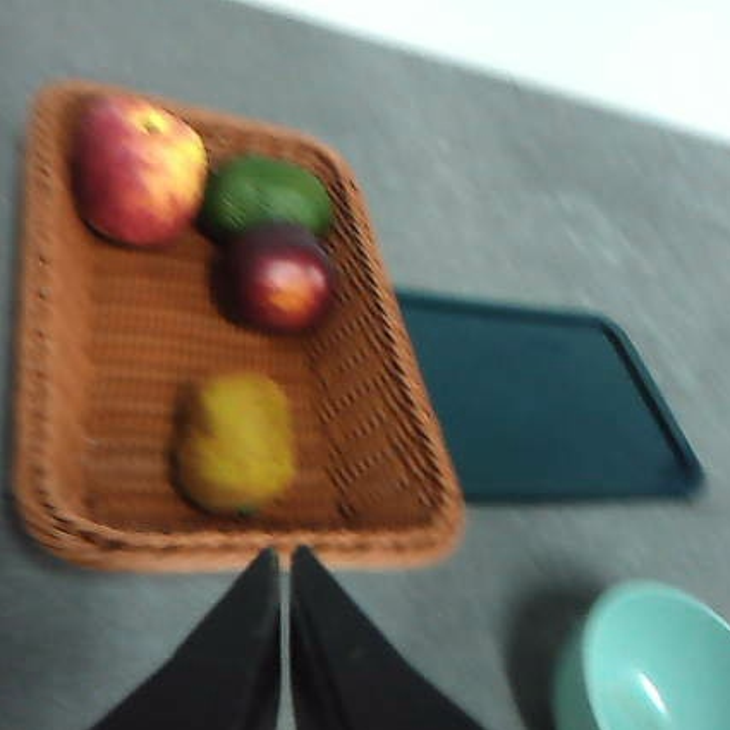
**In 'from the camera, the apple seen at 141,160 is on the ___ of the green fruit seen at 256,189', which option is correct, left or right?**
left

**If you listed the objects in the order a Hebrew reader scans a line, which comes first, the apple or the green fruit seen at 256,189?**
the green fruit

